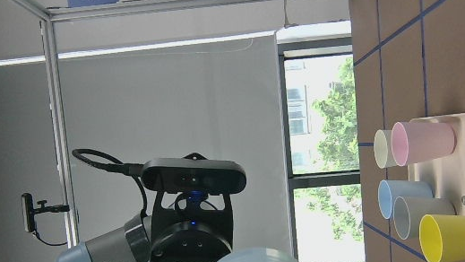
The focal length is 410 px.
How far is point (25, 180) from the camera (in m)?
2.24
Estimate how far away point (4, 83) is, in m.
2.19
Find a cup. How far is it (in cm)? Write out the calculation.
Position in the image: (450, 238)
Endpoints: (457, 215), (457, 260)
Size in pixels = 260 - 215 = 45 px
Real size ≈ 6.6 cm
Distance = focal length * real size / size in pixels = 410 * 6.6 / 45 = 60.1 cm
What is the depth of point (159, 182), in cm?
32.7
